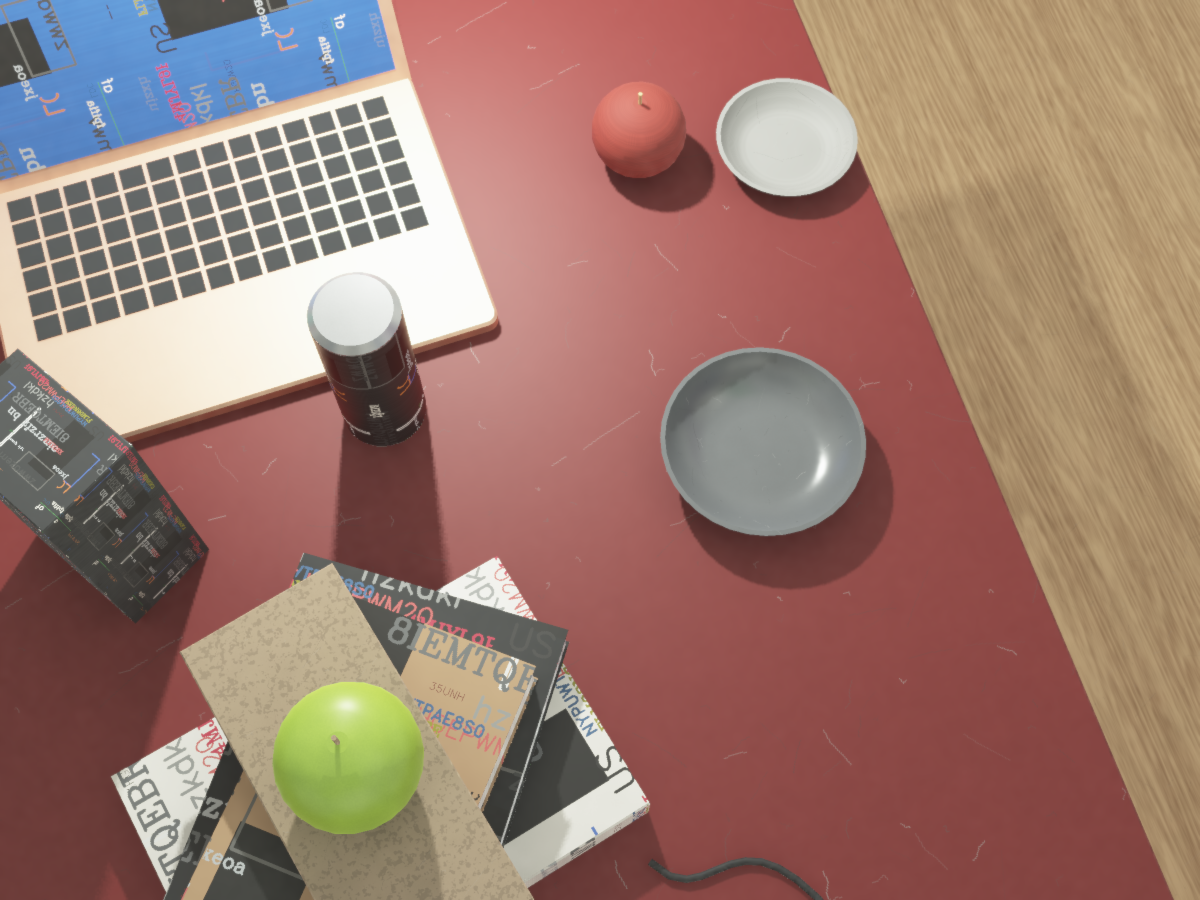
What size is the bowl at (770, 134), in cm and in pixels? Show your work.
Actual size ≈ 9.6 cm
Endpoints: (717, 127), (856, 147)
Apparent size = sqrt((856 - 717)^2 + (147 - 127)^2) = 140 px
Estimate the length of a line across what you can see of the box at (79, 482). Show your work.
Actual size ≈ 6.4 cm
Endpoints: (34, 531), (122, 437)
Apparent size = sqrt((122 - 34)^2 + (531 - 437)^2) = 129 px
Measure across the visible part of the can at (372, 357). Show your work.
Actual size ≈ 5.0 cm
Endpoints: (325, 370), (412, 348)
Apparent size = sqrt((412 - 325)^2 + (370 - 348)^2) = 90 px
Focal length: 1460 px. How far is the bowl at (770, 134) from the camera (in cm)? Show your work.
Depth = focal length * actual size / apparent size = 1460 * 9.6 / 140 = 100.1 cm
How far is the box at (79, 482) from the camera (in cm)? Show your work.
Depth = focal length * actual size / apparent size = 1460 * 6.4 / 129 = 72.4 cm
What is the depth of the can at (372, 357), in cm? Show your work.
Depth = focal length * actual size / apparent size = 1460 * 5.0 / 90 = 81.1 cm
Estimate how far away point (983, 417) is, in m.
1.810
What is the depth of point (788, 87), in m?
1.013
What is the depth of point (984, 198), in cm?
193.6
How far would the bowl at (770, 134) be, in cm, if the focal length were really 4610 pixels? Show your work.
Depth = focal length * actual size / apparent size = 4610 * 9.6 / 140 = 316.1 cm
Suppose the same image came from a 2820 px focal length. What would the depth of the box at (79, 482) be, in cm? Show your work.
Depth = focal length * actual size / apparent size = 2820 * 6.4 / 129 = 139.9 cm
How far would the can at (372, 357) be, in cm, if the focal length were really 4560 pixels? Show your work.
Depth = focal length * actual size / apparent size = 4560 * 5.0 / 90 = 253.3 cm
